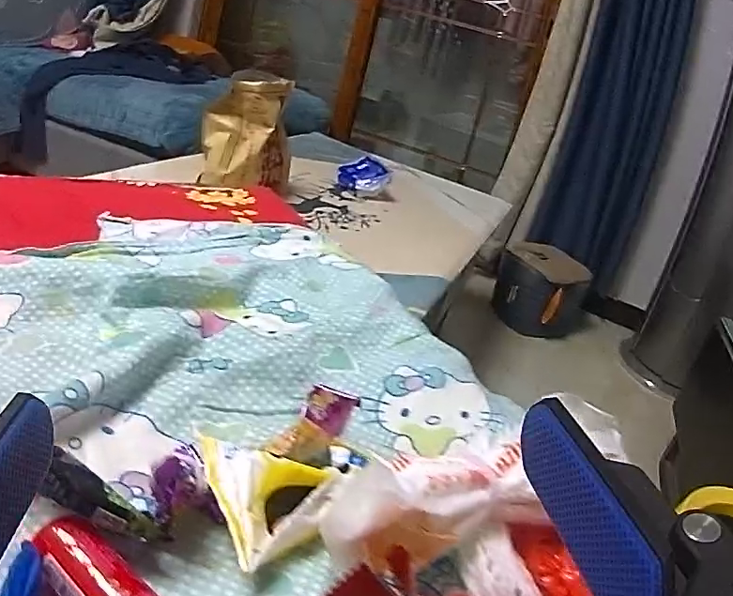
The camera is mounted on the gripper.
(1) Depth reading at point 242,390 (feet)? Leave out the unit.
Solution: 1.2
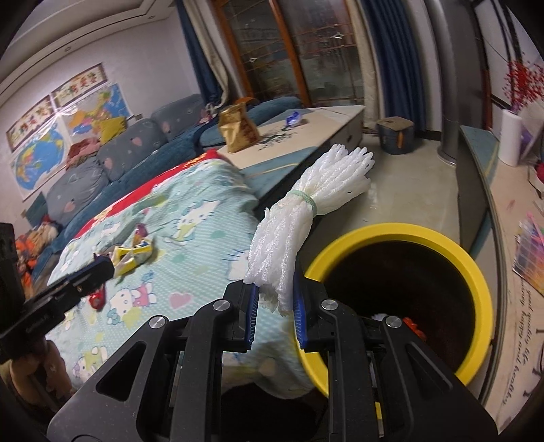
(2) Depth reading at point 406,251 (feet)? Leave out the unit.
Solution: 0.9
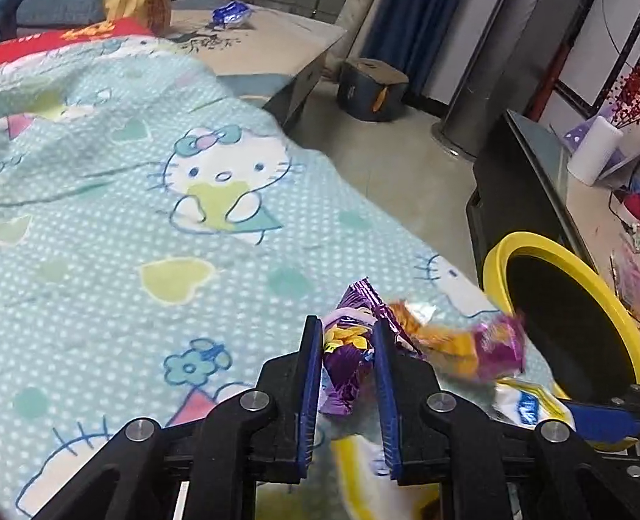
(3) Depth reading at point 626,419 (feet)? Leave out the unit.
Solution: 0.4
